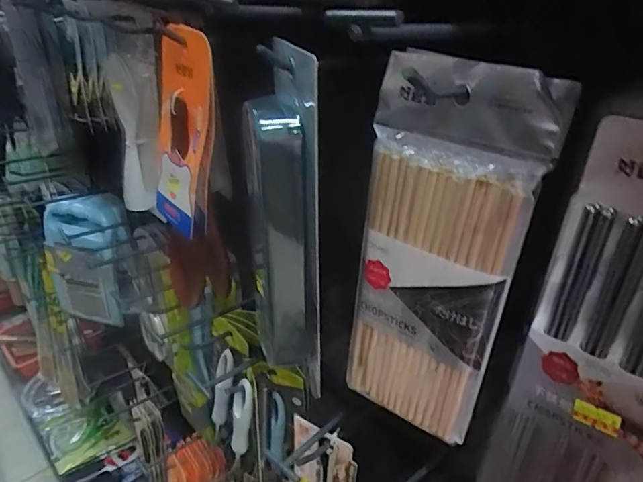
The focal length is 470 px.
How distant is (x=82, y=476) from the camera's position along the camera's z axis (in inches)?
53.88

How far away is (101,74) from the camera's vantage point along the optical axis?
0.624 meters

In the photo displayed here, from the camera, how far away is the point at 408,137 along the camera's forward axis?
0.938 ft

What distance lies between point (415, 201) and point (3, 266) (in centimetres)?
155.1

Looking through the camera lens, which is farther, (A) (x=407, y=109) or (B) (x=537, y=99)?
(A) (x=407, y=109)

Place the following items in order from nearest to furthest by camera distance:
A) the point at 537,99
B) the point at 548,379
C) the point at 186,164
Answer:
the point at 537,99 → the point at 548,379 → the point at 186,164

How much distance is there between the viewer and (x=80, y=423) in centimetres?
149.2

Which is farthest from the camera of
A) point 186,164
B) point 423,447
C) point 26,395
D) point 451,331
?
point 26,395

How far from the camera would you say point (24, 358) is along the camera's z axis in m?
1.655

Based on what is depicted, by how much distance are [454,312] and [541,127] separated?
0.122m

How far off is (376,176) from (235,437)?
0.376 meters

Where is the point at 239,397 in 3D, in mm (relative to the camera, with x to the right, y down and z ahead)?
(-87, 167, 505)

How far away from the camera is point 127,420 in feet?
4.877

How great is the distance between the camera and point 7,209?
1338mm

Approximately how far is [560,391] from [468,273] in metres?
0.080

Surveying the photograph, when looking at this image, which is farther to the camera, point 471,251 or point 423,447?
point 423,447

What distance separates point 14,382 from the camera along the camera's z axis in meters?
1.644

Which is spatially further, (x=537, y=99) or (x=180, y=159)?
(x=180, y=159)

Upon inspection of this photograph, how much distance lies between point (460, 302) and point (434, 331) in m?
0.031

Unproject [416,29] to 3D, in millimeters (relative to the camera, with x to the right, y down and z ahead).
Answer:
(44, -98, 218)

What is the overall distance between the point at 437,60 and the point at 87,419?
1.615 metres

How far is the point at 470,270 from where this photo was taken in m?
0.282

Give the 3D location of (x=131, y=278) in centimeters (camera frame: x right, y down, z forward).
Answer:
(-35.5, 7.1, 88.6)
